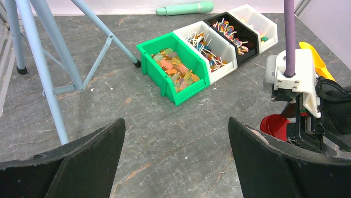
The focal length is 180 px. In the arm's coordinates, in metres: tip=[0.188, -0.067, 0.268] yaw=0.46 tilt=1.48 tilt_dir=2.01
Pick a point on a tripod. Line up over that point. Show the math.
Tripod: pixel (45, 74)
Going straight down, the gripper lands at: (158, 180)
Offset right in the picture ≈ -0.180 m
Offset up in the picture ≈ 0.109 m
Picture right, in the arm's axes = (cos(yaw), sin(yaw)) = (cos(0.46), sin(0.46)) = (0.896, 0.444)
Picture up, in the arm's axes = (-sin(yaw), cos(yaw)) = (-0.444, 0.896)
Move = offset right × picture right + offset up × picture up = -0.180 × (0.896, 0.444) + 0.109 × (-0.444, 0.896) = (-0.210, 0.018) m
New position = tip + move = (0.188, -0.067) + (-0.210, 0.018) = (-0.022, -0.049) m
Distance to move = √((-0.210)² + 0.018²) = 0.211 m
Lined up already (within 0.02 m)? 0.211 ≥ 0.02, so no
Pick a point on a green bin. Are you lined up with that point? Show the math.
Green bin: pixel (176, 70)
Going straight down, the gripper lands at: (158, 180)
Offset right in the picture ≈ 0.034 m
Offset up in the picture ≈ 0.288 m
Picture right, in the arm's axes = (cos(yaw), sin(yaw)) = (cos(0.46), sin(0.46)) = (0.896, 0.444)
Picture up, in the arm's axes = (-sin(yaw), cos(yaw)) = (-0.444, 0.896)
Move = offset right × picture right + offset up × picture up = 0.034 × (0.896, 0.444) + 0.288 × (-0.444, 0.896) = (-0.097, 0.273) m
New position = tip + move = (0.188, -0.067) + (-0.097, 0.273) = (0.091, 0.206) m
Distance to move = √((-0.097)² + 0.273²) = 0.290 m
Lined up (within 0.02 m)? 0.290 ≥ 0.02, so no
